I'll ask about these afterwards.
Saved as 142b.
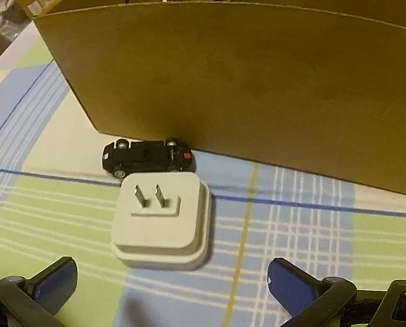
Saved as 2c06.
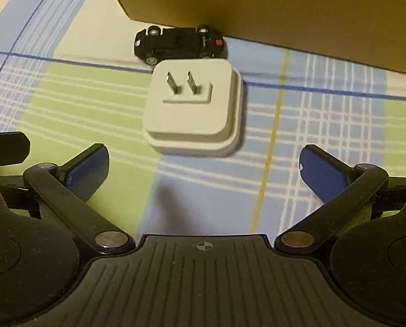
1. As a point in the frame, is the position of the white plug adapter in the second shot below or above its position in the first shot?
Above
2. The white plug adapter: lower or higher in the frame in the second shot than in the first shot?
Higher
